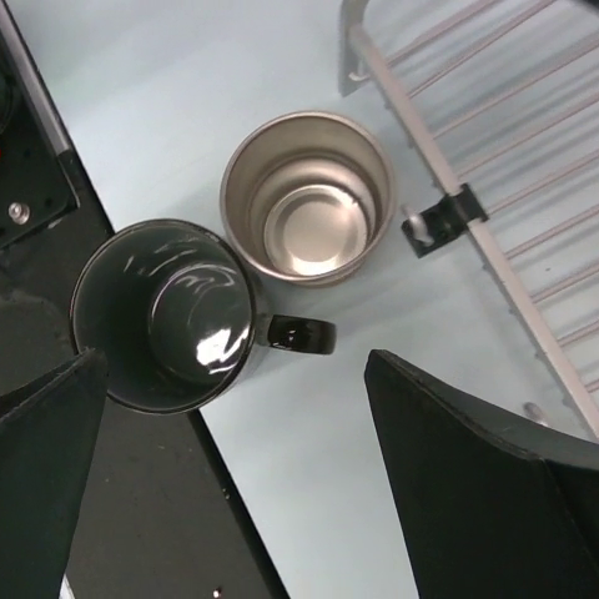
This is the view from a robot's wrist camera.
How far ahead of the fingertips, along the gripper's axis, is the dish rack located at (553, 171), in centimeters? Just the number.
14.7
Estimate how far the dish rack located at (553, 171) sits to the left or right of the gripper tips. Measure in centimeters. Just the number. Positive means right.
17.8
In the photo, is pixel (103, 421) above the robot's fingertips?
no
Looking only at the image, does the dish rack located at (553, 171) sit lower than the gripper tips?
no
